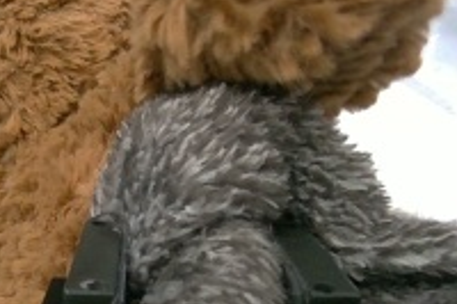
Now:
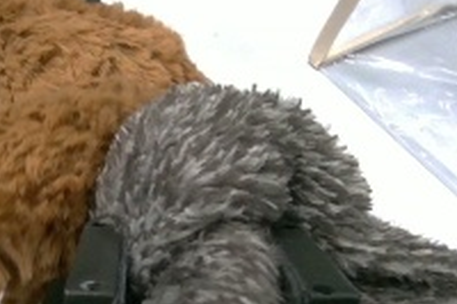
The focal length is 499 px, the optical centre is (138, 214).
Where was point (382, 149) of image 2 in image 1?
hidden
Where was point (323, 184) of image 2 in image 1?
moved
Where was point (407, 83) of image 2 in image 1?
hidden
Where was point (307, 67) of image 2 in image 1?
hidden
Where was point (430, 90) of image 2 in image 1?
hidden
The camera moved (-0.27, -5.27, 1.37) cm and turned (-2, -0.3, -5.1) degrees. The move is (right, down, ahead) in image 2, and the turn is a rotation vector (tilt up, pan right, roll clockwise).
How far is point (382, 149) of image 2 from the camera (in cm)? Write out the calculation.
Match in image 1: hidden, so can't triangulate
Depth by eye ≈ 28.5 cm
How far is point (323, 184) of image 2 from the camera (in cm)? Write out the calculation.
Match in image 1: it moved, so can't triangulate
Depth by eye ≈ 9.4 cm
